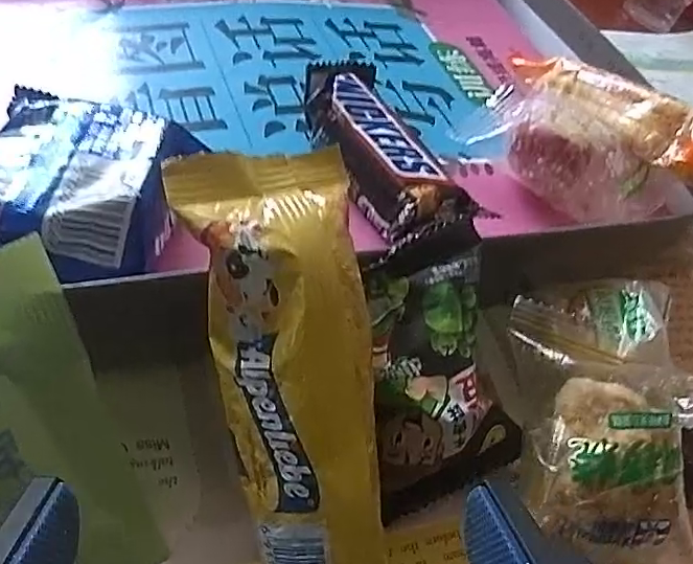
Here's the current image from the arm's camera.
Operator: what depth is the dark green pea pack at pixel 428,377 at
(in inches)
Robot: Depth: 5.7 inches.
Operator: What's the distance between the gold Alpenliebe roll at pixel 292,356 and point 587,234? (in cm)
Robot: Roughly 10.9 centimeters in a straight line.
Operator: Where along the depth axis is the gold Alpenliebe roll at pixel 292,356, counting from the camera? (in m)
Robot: It's about 0.121 meters away.
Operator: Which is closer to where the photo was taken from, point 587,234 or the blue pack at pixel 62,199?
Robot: It's the blue pack at pixel 62,199.
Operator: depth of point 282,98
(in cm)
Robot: About 23.1 centimeters.
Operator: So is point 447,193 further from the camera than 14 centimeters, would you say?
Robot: Yes.
